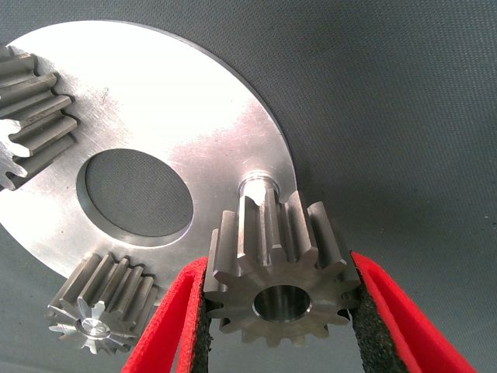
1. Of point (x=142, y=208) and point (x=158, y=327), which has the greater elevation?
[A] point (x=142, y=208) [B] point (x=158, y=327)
[B] point (x=158, y=327)
